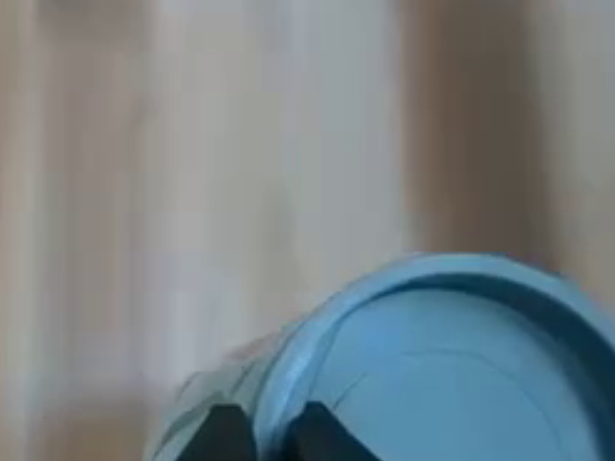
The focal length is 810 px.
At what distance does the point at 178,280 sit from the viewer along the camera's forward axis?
248 mm

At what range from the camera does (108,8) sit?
0.865 ft

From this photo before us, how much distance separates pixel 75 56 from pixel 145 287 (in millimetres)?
77

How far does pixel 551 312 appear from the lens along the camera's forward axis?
12.6 centimetres

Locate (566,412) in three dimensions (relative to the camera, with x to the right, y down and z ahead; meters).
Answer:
(0.038, 0.028, 0.128)

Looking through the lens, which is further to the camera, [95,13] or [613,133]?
[613,133]

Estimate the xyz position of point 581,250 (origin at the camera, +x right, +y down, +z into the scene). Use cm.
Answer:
(8.2, 0.7, 26.5)

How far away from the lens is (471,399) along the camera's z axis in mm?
122

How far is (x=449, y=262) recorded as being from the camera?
12.0 centimetres

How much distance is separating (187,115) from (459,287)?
0.161 m

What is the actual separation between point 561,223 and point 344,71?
90mm

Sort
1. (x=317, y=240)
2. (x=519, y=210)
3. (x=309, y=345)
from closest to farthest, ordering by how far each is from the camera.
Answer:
(x=309, y=345) → (x=317, y=240) → (x=519, y=210)

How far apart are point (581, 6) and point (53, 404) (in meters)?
0.215

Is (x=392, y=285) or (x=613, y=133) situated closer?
(x=392, y=285)

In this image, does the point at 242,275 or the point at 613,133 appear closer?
the point at 242,275

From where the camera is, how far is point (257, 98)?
0.280 m

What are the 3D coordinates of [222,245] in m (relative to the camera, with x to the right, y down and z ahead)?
(-0.027, 0.005, 0.258)

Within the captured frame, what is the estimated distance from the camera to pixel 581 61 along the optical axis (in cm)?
28.7

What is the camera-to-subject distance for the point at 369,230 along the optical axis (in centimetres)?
28.6

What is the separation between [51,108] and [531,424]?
6.95 inches

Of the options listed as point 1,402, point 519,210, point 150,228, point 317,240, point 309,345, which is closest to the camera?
point 309,345

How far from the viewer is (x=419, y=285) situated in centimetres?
12.2

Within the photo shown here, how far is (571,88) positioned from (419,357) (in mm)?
186
